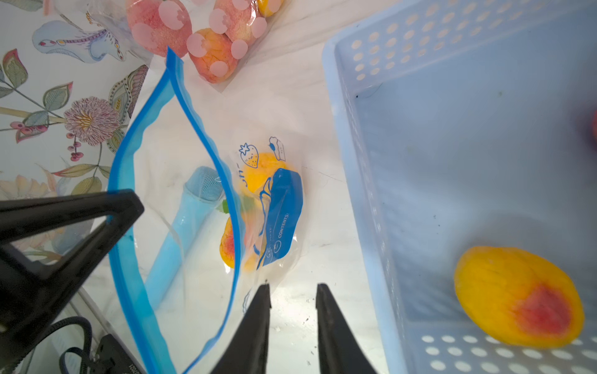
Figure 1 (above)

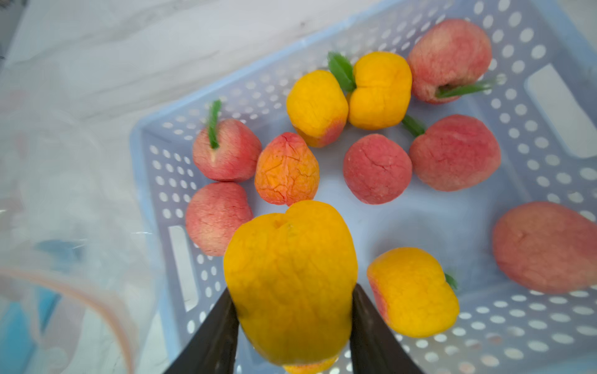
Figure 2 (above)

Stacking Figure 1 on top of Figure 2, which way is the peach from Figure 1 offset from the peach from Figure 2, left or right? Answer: left
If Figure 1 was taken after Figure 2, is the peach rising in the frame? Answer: yes
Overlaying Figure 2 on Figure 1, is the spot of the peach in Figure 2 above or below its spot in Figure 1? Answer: below
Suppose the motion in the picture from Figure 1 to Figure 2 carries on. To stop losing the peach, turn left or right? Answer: right
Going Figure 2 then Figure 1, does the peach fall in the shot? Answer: no
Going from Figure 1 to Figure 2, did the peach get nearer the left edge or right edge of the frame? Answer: right edge
